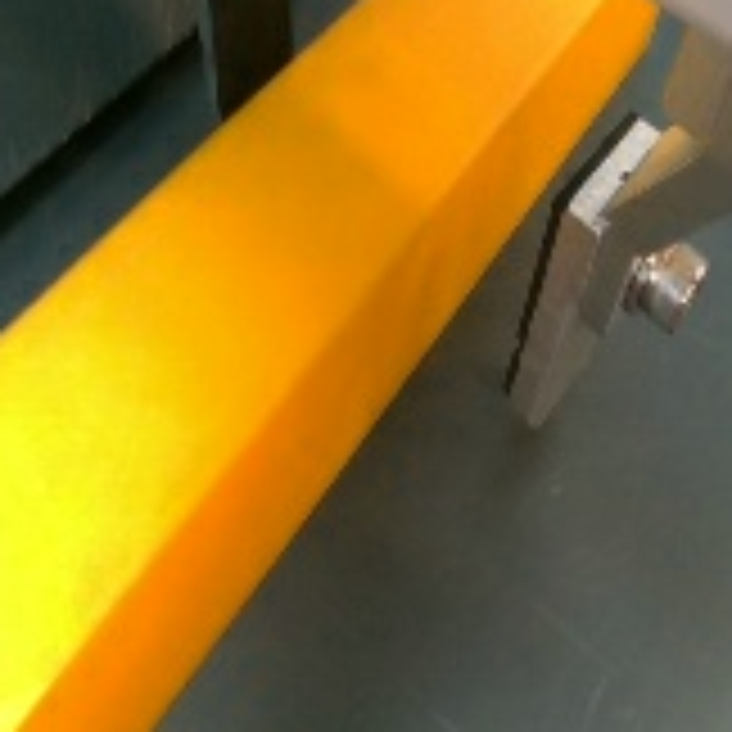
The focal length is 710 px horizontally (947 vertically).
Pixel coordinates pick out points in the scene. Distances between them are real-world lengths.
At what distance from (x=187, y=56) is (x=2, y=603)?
5.26 inches

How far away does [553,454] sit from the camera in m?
0.14

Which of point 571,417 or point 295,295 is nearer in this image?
point 295,295

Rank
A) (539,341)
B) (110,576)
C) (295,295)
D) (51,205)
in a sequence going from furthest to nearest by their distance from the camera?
(51,205) > (539,341) > (295,295) > (110,576)

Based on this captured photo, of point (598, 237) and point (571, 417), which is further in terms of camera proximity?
point (571, 417)

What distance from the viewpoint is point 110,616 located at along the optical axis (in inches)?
3.38

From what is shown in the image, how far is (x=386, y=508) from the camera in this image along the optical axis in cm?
13.4

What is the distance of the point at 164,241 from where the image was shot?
0.364 ft

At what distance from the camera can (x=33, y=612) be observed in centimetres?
8.4

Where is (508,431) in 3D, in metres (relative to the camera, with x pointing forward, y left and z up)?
(0.142, -0.028, -0.010)

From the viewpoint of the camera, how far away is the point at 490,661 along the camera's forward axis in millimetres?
122

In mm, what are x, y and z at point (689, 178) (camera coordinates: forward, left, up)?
(96, -43, 19)

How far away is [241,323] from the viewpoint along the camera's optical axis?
105 millimetres

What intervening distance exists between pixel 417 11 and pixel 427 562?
0.08 m

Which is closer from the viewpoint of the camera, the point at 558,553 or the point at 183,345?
the point at 183,345

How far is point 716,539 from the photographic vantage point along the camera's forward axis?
0.14 meters

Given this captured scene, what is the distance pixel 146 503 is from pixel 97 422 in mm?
12

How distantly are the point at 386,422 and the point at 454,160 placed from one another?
4.2cm

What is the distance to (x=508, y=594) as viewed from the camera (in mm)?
128

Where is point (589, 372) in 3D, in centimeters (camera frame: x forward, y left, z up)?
(15.0, -4.7, -0.1)

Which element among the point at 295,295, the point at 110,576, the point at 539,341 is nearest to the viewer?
the point at 110,576

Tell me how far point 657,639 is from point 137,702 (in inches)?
3.45

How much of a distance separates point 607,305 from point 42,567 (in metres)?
0.09
